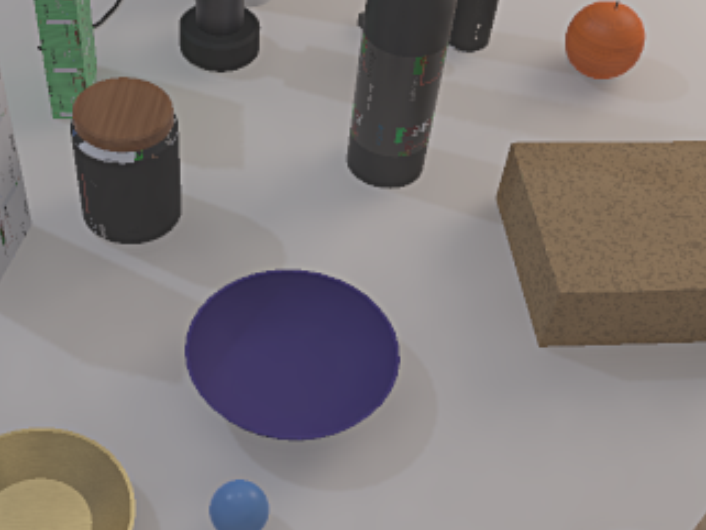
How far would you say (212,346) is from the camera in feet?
2.690

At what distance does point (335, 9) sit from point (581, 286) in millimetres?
510

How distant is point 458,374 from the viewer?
0.847 m

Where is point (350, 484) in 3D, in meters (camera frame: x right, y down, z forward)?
(-0.002, 0.166, 0.765)

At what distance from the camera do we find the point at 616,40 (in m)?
1.086

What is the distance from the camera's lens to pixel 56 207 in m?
0.932

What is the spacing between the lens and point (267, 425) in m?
0.781

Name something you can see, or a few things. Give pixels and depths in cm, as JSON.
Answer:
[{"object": "ball", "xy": [238, 509], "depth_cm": 69.7}, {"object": "bowl", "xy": [291, 355], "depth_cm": 83.8}, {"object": "plate", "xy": [27, 520], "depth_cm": 71.3}]

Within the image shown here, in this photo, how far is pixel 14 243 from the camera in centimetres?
88.1

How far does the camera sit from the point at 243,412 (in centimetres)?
78.8

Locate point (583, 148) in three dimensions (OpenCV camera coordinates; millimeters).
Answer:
(209, -105, 950)

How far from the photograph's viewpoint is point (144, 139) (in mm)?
828
